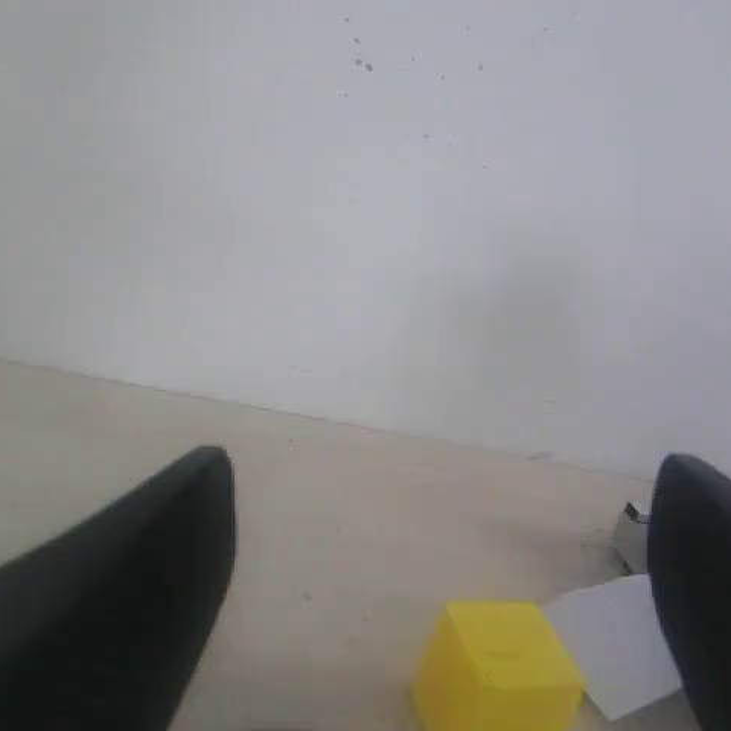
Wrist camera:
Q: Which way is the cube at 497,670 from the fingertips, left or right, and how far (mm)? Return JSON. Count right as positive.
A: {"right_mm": 27}
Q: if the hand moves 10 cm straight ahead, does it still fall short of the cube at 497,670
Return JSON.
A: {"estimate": true}
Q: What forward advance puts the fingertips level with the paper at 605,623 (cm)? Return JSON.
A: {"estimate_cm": 30.3}
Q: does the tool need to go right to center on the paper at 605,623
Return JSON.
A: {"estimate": true}
